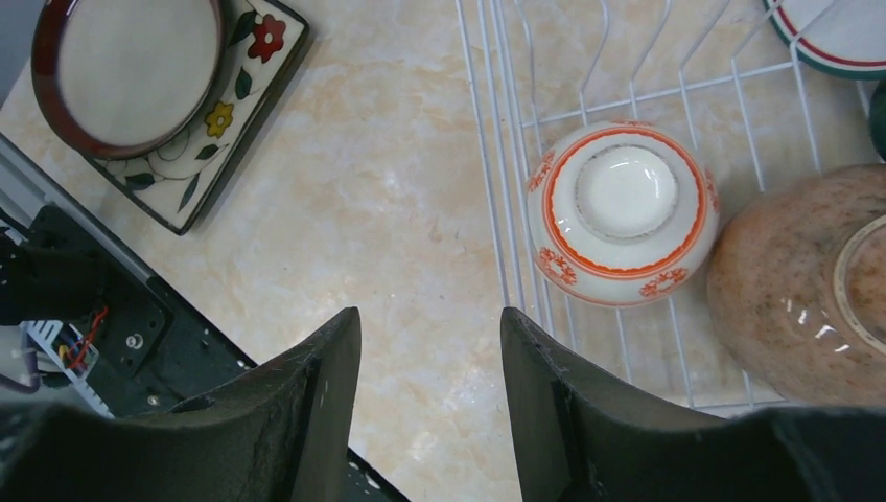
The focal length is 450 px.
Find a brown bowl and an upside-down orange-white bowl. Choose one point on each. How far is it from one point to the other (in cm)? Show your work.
Brown bowl: pixel (794, 282), depth ≈ 20.2 cm
Upside-down orange-white bowl: pixel (624, 214), depth ≈ 21.9 cm
Gap across the image ≈ 7.8 cm
Depth gap = 21.9 - 20.2 = 1.7 cm
Straight-line distance = sqrt(gap across the image^2 + depth gap^2) = sqrt(7.8^2 + 1.7^2) = 8.0 cm
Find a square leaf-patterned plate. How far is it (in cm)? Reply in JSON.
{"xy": [225, 120], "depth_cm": 38.7}
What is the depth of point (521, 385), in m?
0.111
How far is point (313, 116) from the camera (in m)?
0.378
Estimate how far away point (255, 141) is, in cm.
39.2
